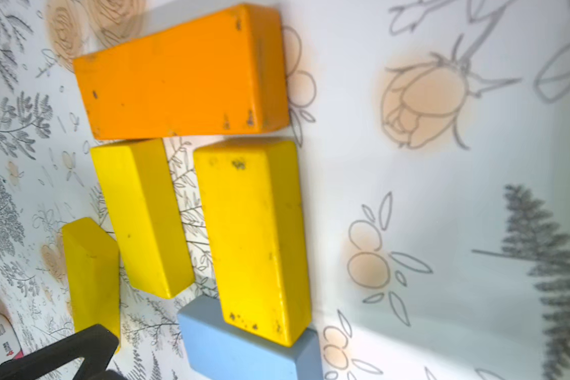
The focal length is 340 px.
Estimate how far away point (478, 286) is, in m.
0.08
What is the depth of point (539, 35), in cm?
6.1
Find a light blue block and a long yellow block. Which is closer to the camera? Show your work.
Light blue block: pixel (253, 366), depth ≈ 12.1 cm
Long yellow block: pixel (246, 169), depth ≈ 9.2 cm
Compare the depths: 9.2 < 12.1
Closer: long yellow block
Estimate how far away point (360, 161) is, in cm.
8.9
